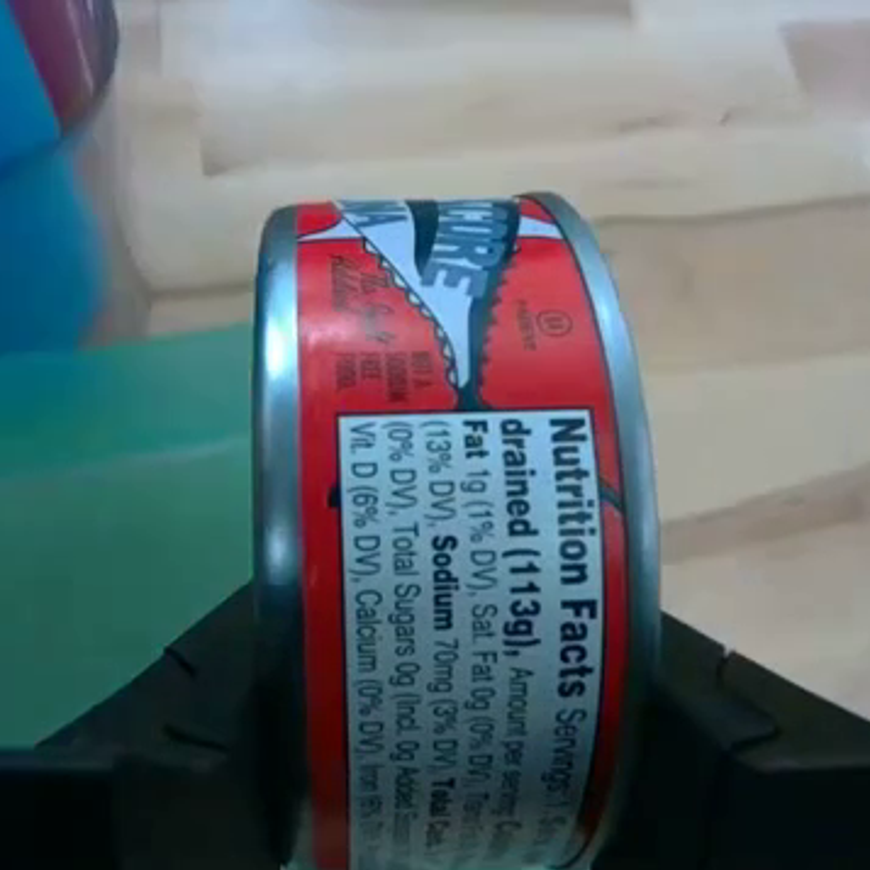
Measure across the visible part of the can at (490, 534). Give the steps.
True size: about 3.4 cm
Edges: (257, 541), (657, 530)
Size in the image = sqrt((657 - 257)^2 + (541 - 530)^2) = 400 px
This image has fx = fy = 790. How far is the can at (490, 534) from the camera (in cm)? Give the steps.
Distance from the camera = focal length * true size / size in the image = 790 * 3.4 / 400 = 6.7 cm
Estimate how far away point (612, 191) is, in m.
0.269
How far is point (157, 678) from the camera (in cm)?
6.9
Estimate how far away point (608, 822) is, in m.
0.076
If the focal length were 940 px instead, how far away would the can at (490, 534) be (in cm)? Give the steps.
Distance from the camera = focal length * true size / size in the image = 940 * 3.4 / 400 = 8.0 cm
